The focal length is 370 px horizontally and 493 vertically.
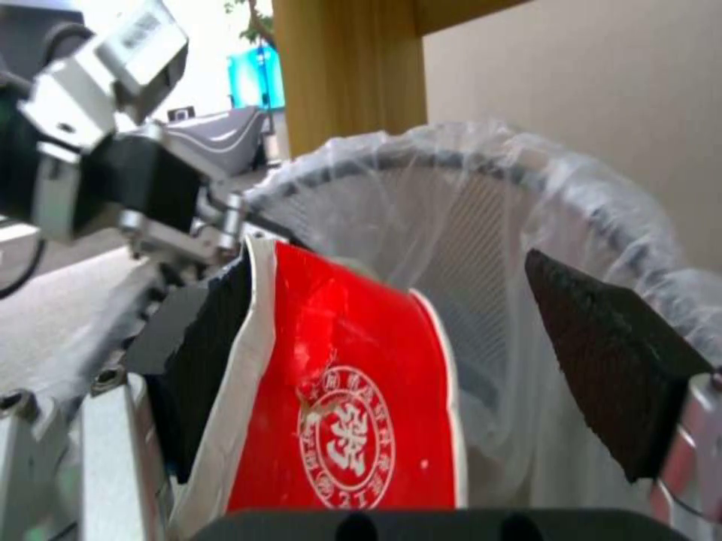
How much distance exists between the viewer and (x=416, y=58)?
27.57 inches

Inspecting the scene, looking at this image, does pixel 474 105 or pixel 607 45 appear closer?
pixel 607 45

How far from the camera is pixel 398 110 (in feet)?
2.158

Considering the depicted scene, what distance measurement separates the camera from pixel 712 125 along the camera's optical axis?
2.250 ft

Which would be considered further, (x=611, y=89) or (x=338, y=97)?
(x=611, y=89)

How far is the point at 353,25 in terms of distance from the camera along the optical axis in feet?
1.831

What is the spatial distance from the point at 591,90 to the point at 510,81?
0.175 meters

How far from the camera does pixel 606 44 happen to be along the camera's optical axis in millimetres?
750

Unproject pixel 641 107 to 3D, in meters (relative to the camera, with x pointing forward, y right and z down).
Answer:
(0.740, 0.577, -0.252)

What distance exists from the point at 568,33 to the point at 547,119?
5.47 inches

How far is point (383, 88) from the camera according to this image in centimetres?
62.0

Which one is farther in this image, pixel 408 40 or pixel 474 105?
pixel 474 105

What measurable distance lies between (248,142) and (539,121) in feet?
15.469

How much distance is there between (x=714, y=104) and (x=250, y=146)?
195.43 inches

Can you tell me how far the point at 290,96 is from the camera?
47.0 centimetres

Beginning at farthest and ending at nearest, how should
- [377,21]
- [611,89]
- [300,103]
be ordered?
1. [611,89]
2. [377,21]
3. [300,103]

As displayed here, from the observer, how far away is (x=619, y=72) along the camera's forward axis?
74.9cm

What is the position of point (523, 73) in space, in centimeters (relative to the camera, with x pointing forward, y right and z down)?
(85.3, 38.3, -35.0)

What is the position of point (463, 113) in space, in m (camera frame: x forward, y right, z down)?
(0.957, 0.268, -0.310)

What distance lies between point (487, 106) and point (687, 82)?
385mm

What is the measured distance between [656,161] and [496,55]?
1.265 feet

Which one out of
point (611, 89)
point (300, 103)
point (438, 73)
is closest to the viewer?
point (300, 103)

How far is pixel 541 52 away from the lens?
0.822 metres
